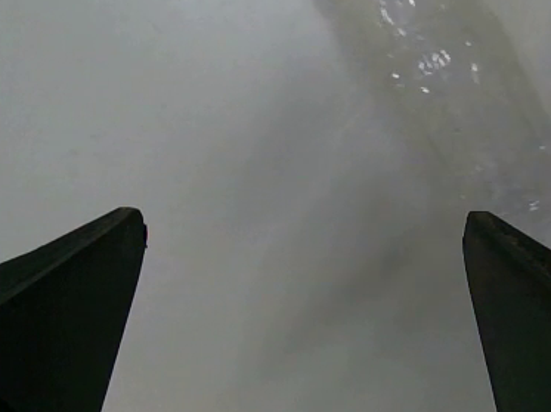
* **end effector tip to the slim bottle at (429, 49) distance:** 6.0 inches
